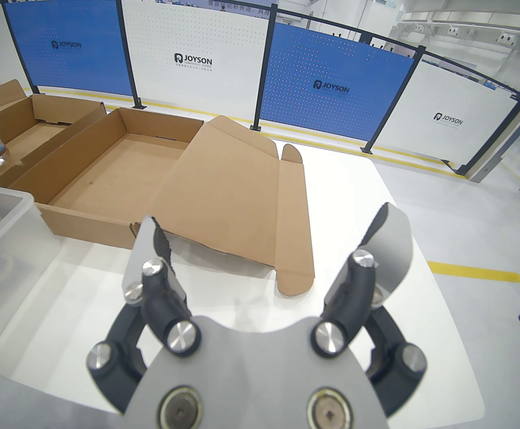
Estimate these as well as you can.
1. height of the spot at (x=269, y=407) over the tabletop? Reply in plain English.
It's 21.6 centimeters up.
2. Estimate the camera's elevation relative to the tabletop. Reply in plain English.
It's 28.2 centimeters up.
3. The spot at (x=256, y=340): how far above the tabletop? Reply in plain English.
Its height is 21.3 centimeters.
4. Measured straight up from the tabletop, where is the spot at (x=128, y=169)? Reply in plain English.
Its height is 0.0 centimeters.
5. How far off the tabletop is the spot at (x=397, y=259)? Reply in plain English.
Its height is 21.9 centimeters.
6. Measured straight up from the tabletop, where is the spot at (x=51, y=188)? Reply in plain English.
Its height is 2.0 centimeters.
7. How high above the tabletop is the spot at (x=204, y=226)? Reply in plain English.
It's 5.1 centimeters up.
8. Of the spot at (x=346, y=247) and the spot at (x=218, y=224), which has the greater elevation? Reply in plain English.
It's the spot at (x=218, y=224).
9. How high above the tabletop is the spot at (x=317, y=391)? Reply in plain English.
Its height is 21.8 centimeters.
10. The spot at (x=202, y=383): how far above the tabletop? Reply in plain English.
It's 21.2 centimeters up.
